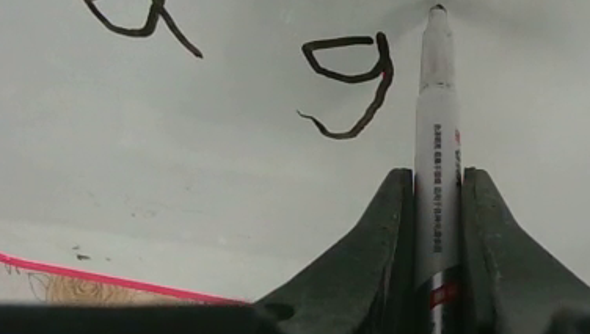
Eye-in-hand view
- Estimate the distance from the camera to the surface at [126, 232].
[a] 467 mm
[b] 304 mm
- [b]
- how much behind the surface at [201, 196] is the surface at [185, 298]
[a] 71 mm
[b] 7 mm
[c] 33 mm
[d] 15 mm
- [a]
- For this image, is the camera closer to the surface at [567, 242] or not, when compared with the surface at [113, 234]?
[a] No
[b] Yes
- [b]
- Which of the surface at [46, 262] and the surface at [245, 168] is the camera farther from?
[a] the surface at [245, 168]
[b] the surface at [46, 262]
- [b]
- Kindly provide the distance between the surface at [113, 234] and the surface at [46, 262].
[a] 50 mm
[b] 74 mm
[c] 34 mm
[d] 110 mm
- [a]
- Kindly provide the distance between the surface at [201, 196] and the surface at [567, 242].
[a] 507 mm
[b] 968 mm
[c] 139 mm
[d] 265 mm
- [c]
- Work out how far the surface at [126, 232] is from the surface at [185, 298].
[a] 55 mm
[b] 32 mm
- [a]
